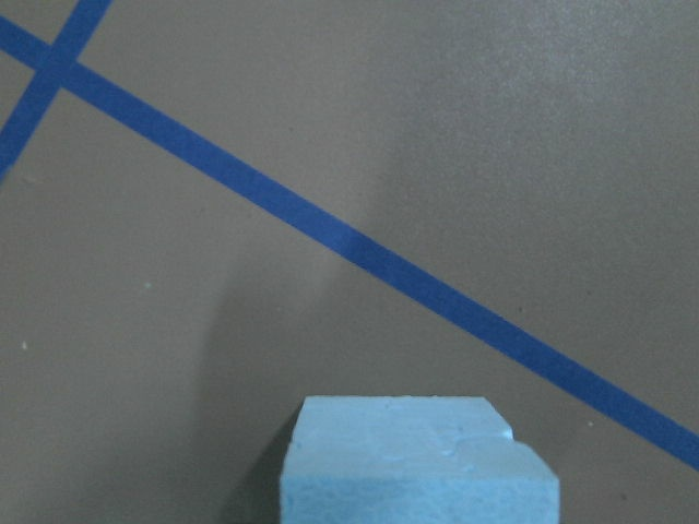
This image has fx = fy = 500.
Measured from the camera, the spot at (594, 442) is 16.2 centimeters away.
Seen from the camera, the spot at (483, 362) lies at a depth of 16.3 centimeters.
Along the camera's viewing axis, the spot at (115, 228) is 16.5 centimeters out.
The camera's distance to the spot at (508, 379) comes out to 16.3 centimeters.
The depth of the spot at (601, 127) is 16.0 centimeters.
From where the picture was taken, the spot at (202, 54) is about 16.3 centimeters away.
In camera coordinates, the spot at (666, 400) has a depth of 16.2 centimeters.
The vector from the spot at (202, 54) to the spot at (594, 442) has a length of 17.8 centimeters.
